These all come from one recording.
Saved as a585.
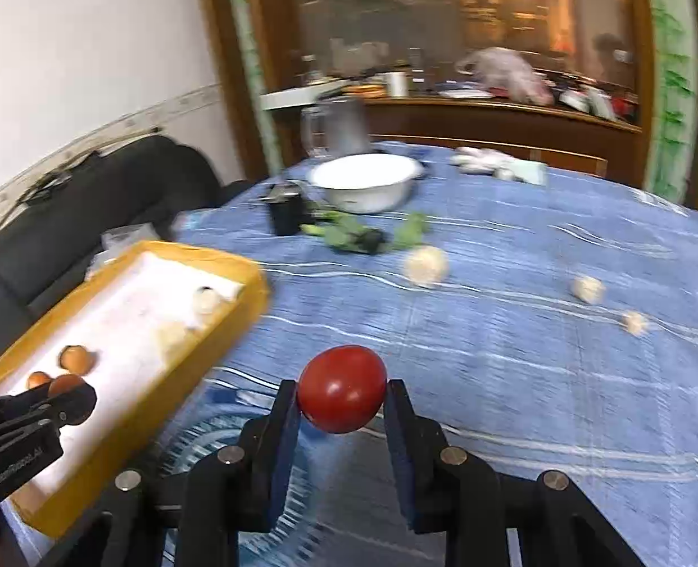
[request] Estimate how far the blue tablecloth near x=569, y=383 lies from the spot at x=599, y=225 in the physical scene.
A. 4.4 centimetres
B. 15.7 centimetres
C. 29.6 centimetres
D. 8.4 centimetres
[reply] C
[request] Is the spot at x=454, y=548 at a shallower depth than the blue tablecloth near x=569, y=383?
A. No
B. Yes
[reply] B
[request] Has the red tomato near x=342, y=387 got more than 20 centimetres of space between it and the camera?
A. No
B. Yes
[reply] A
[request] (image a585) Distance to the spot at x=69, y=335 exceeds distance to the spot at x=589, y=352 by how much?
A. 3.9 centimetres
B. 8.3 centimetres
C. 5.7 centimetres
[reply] B
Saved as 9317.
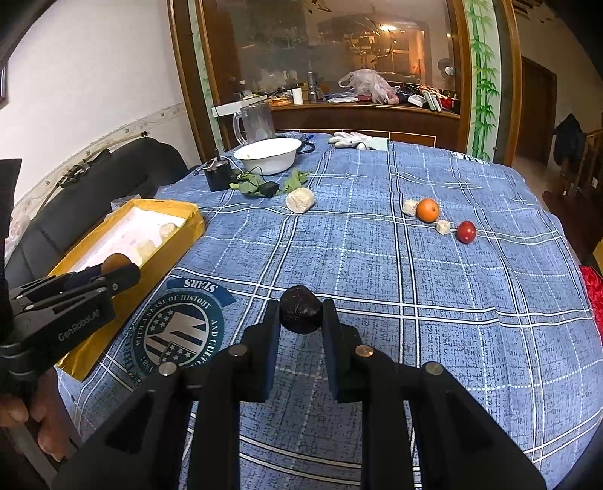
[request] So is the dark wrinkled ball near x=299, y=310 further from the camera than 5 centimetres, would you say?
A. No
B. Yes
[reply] B
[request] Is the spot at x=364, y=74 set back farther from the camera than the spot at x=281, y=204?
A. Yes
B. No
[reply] A
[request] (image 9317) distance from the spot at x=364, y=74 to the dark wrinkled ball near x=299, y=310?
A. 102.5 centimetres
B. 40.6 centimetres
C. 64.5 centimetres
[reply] A
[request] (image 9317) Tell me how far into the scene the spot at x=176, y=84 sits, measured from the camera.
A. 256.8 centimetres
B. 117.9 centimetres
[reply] B
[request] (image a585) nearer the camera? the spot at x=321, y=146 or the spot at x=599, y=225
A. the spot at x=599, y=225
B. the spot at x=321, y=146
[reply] A
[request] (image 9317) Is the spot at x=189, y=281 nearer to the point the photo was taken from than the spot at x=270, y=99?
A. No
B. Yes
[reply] B
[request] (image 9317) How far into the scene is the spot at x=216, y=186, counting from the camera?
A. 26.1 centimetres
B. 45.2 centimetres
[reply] B
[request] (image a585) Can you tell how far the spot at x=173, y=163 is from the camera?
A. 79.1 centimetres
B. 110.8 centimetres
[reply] B
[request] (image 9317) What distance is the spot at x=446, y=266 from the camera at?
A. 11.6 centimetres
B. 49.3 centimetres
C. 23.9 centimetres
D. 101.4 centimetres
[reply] C
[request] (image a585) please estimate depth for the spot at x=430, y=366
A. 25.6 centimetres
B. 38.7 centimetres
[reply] A
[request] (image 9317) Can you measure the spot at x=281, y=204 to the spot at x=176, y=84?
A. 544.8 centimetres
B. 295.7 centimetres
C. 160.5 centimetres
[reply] C
